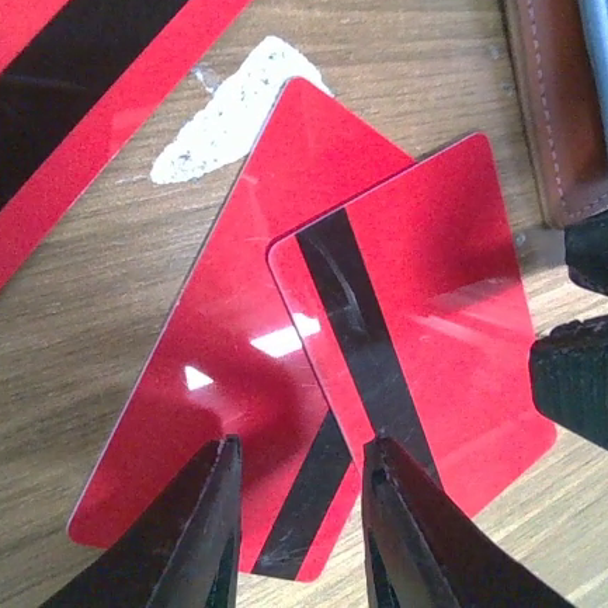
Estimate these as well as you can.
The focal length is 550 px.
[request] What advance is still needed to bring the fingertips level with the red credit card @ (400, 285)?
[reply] ~2.7 centimeters
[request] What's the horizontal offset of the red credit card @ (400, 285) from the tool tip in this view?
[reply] right by 2.0 centimeters
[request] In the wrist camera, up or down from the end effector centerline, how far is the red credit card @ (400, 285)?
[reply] up by 2.3 centimeters
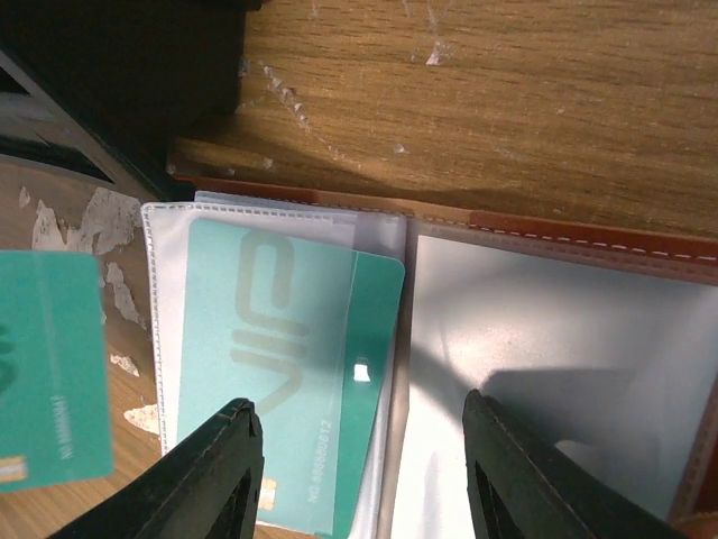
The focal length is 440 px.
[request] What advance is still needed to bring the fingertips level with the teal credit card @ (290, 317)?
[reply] ~2.2 centimeters
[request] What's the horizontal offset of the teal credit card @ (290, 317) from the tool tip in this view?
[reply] left by 1.8 centimeters
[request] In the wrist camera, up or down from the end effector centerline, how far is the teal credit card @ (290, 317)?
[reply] up by 1.3 centimeters
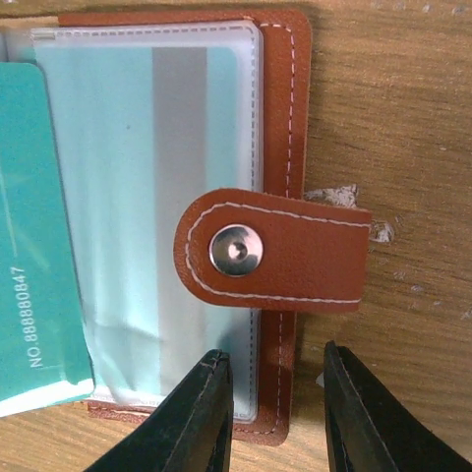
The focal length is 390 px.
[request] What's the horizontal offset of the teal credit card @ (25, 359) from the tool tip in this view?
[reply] left by 6.4 centimeters
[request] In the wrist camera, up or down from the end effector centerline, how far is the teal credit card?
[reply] up by 0.2 centimeters
